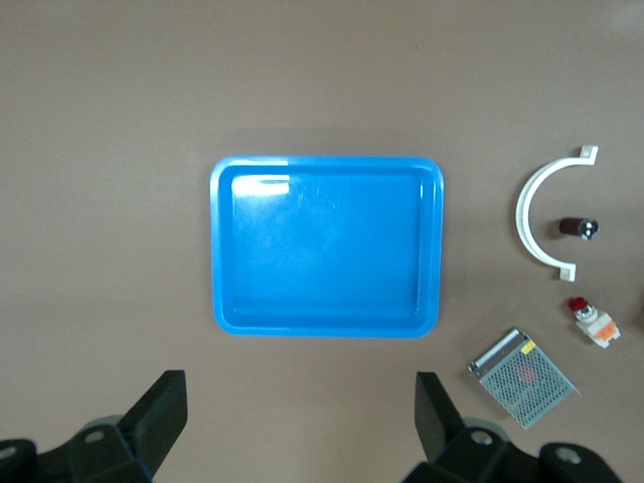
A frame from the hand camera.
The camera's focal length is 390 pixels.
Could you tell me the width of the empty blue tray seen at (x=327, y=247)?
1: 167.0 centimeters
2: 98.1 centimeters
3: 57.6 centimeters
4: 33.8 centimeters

4: 33.8 centimeters

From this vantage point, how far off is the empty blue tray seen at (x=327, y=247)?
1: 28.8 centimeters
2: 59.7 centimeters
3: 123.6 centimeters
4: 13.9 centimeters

2: 59.7 centimeters

